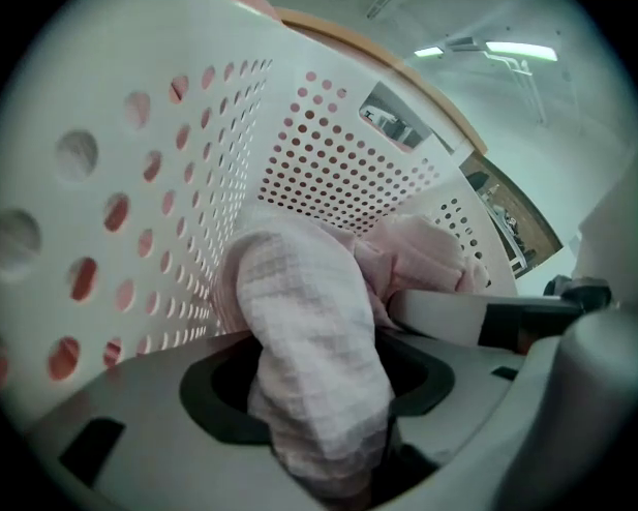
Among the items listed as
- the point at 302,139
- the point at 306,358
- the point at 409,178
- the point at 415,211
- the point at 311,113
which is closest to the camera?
the point at 306,358

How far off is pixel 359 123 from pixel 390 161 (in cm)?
5.9

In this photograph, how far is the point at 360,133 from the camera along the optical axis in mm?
132

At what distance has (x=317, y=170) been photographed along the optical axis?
6.78 inches

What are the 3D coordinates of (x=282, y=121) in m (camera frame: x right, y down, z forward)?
(-0.035, -0.128, 0.119)

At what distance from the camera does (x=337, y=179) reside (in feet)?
0.60

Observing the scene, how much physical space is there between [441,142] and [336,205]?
0.16 meters

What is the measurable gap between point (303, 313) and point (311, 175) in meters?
0.16

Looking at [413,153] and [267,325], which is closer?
[267,325]

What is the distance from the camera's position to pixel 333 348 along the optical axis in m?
0.07

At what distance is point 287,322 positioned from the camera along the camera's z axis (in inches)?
3.10

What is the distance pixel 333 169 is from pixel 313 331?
171mm

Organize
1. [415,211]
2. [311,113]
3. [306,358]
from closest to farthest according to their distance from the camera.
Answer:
[306,358] < [311,113] < [415,211]

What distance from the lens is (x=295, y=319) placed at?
0.262 feet

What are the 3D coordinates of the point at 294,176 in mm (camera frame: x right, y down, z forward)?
(-31, -98, 179)

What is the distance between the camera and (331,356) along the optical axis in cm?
7.3

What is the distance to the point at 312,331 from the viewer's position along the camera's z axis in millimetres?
77

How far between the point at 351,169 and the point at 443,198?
5.12 inches

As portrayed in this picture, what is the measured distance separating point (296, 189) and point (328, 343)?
0.18m

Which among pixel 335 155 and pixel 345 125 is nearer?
pixel 345 125

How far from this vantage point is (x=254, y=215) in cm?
20.6

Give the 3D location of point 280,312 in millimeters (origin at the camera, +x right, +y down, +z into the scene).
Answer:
(-21, 31, 81)
